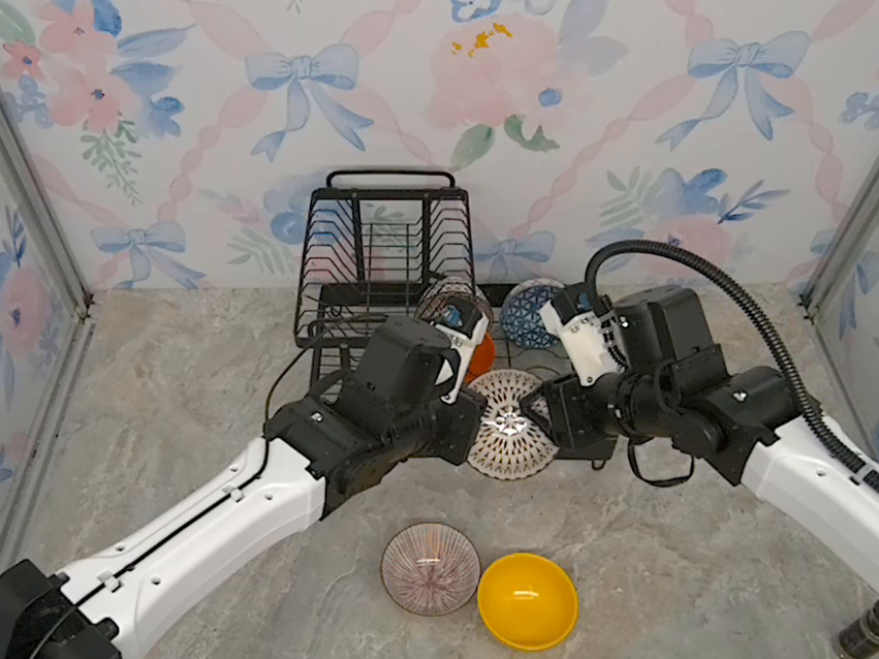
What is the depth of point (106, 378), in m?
1.128
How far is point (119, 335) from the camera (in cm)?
118.3
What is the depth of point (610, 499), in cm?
100.9
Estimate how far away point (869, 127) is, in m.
1.041
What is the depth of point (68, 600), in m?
0.444
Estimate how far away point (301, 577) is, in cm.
93.2
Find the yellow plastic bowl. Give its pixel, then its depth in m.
(529, 600), 0.878 m
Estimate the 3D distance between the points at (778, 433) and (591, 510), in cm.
47.5
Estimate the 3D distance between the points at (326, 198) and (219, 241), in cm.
24.3
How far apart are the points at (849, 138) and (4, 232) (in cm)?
116.8
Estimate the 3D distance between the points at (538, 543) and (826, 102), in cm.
69.2
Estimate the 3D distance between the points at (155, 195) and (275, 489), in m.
0.741
